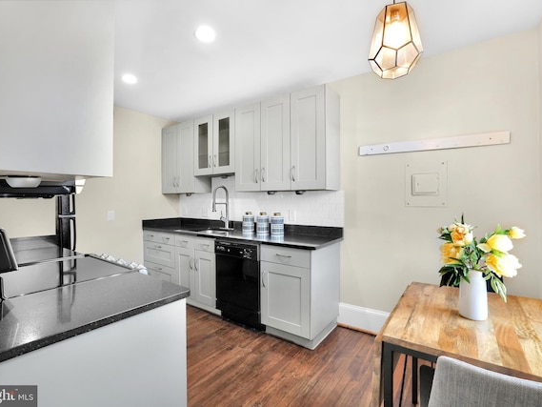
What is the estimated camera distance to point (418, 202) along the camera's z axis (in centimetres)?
237

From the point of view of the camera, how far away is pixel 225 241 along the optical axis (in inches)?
113

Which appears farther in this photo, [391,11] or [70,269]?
[70,269]

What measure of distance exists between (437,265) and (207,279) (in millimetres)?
2311

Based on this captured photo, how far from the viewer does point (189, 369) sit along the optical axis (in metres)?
2.09

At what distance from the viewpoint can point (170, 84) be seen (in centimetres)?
288

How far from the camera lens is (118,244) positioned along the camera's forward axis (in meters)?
3.53

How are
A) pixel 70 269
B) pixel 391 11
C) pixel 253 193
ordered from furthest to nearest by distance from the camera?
pixel 253 193
pixel 70 269
pixel 391 11

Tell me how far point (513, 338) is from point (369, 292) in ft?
5.15

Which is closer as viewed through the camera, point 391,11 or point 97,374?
point 97,374

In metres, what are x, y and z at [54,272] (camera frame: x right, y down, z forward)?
(-1.15, 0.36, 1.46)

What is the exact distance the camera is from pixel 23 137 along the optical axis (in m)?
0.83

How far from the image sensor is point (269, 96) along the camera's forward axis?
10.6 ft

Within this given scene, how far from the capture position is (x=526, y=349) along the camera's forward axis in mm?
1007

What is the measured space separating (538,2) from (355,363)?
2.79 metres

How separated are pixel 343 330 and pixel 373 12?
2695 millimetres

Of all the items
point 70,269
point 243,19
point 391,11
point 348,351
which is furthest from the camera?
point 348,351

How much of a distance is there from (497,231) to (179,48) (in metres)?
2.48

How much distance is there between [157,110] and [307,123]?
2.20 meters

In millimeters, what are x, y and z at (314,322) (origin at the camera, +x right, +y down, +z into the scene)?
(384, 1039, 2342)

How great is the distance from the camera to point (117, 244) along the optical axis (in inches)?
139

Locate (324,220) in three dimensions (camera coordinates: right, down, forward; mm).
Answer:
(574, 184, 2880)

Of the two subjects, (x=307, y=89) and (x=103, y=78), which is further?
(x=307, y=89)
